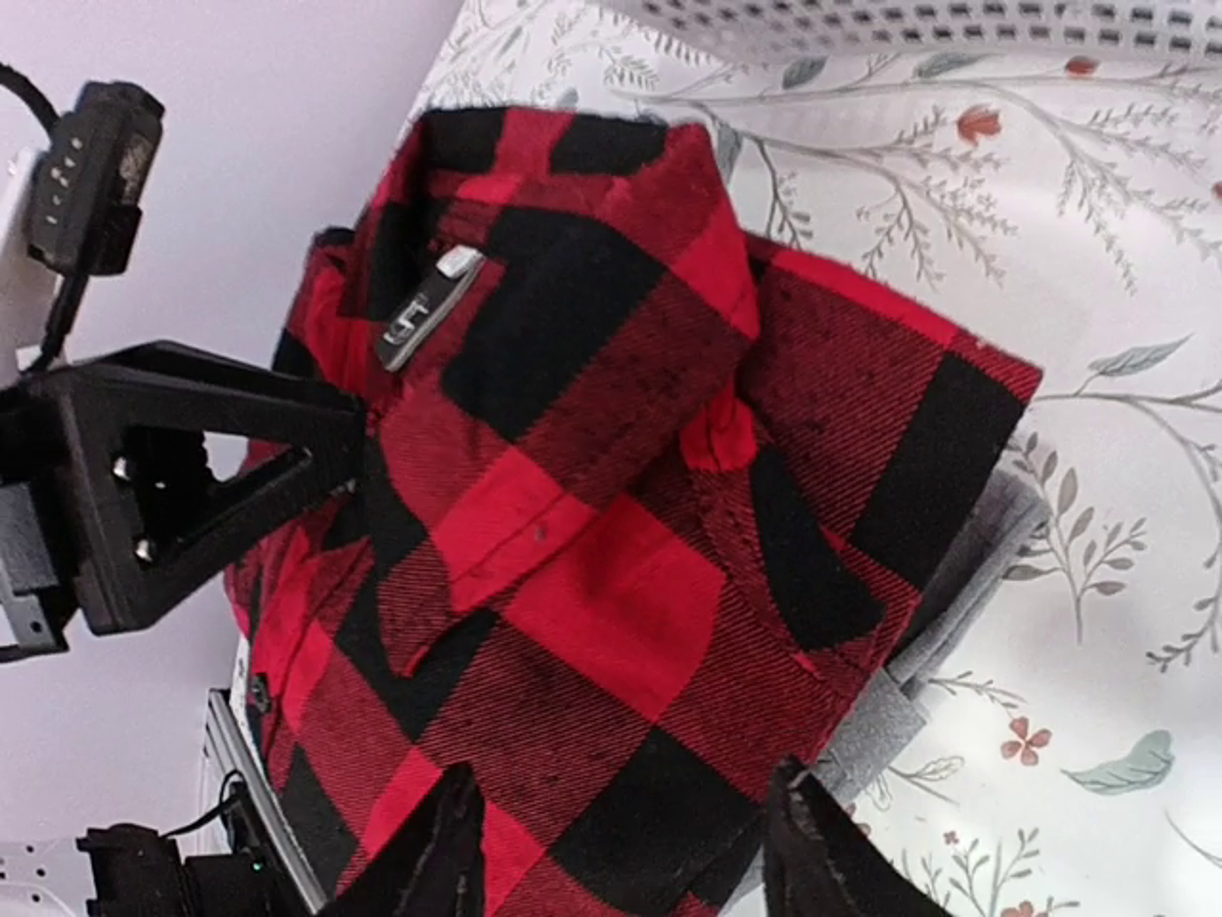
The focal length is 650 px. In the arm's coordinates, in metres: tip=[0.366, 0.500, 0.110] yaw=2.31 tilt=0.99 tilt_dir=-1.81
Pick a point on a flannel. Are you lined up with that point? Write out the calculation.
Flannel: pixel (680, 463)
Spot straight below the gripper: (712, 766)
Error right in the image ≈ 0.002 m
Error up in the image ≈ 0.057 m
Image right, in the arm's axes = (cos(yaw), sin(yaw)) = (cos(2.31), sin(2.31)) = (-0.674, 0.739)
Image up, in the arm's axes = (-sin(yaw), cos(yaw)) = (-0.739, -0.674)
Move = error right * image right + error up * image up = 0.002 * (-0.674, 0.739) + 0.057 * (-0.739, -0.674) = (-0.043, -0.037) m
Goal = tip + move = (0.366, 0.500) + (-0.043, -0.037) = (0.323, 0.463) m
Length of the move = sqrt((-0.043)^2 + (-0.037)^2) = 0.057 m
Lined up (within 0.02 m)? 0.057 >= 0.02, so no
